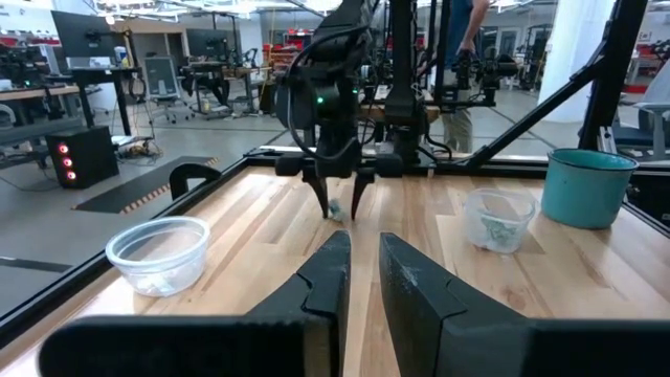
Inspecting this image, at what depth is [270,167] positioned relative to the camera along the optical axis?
31.26 inches

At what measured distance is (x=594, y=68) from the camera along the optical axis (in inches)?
23.61

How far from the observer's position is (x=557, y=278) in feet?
1.287

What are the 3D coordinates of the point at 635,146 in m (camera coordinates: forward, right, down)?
(1.630, 1.451, -0.221)

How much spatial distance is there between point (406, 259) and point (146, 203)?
9.544 ft

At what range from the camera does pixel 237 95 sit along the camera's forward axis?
4991mm

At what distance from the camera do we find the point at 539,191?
0.640 metres

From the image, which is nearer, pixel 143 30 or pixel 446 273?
pixel 446 273

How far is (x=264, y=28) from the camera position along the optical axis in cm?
441.5

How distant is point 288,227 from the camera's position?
51.4 centimetres

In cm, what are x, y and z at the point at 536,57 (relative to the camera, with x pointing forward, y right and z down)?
(401.7, 237.8, -160.8)

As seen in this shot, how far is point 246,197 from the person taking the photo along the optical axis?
0.625 m

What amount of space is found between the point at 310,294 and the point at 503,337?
0.036m

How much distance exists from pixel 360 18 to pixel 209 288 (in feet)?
1.296

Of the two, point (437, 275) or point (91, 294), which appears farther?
point (91, 294)

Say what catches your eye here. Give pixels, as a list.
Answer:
- person (458, 29)

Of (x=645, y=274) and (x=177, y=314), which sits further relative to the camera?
(x=645, y=274)

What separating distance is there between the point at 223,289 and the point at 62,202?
9.959ft
